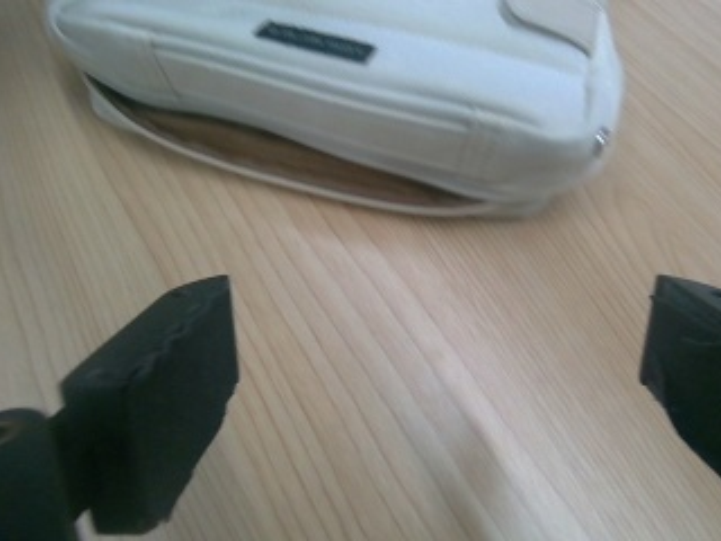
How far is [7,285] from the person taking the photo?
186 millimetres

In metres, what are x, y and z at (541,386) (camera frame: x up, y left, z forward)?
(-0.040, -0.063, 0.165)

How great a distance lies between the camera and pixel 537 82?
0.539ft

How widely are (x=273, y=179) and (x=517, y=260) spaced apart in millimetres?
103

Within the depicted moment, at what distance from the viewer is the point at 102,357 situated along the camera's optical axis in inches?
2.67

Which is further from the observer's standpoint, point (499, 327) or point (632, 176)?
point (632, 176)

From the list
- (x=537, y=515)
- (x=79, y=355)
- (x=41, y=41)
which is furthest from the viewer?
(x=41, y=41)

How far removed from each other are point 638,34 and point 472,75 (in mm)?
148

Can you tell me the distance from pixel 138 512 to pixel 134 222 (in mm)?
152

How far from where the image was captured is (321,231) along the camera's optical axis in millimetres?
194

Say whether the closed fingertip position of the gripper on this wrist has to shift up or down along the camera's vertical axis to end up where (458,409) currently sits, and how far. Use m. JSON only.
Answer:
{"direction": "down", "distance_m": 0.040}

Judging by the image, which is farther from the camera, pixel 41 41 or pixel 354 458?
pixel 41 41

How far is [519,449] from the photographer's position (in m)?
0.156

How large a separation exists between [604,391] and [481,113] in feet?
0.340

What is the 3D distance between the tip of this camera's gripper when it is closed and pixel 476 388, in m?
0.067

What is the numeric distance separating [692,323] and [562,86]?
0.116m

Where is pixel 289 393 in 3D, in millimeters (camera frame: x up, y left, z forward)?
(-41, 23, 166)

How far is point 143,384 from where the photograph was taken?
0.065 meters

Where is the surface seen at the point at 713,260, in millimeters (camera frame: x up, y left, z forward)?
(4, -142, 186)

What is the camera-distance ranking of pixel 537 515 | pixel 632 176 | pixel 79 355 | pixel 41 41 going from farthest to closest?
pixel 41 41, pixel 632 176, pixel 79 355, pixel 537 515

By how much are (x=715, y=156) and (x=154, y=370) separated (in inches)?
9.62

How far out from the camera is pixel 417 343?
17.2 centimetres

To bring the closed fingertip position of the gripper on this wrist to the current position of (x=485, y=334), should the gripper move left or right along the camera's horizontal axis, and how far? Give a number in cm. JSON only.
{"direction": "right", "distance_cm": 2.8}

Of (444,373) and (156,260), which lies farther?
(156,260)

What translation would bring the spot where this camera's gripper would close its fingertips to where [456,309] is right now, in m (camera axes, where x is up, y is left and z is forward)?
(-0.008, -0.018, 0.067)

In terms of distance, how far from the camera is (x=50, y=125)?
221 millimetres

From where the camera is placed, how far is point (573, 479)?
15.1 cm
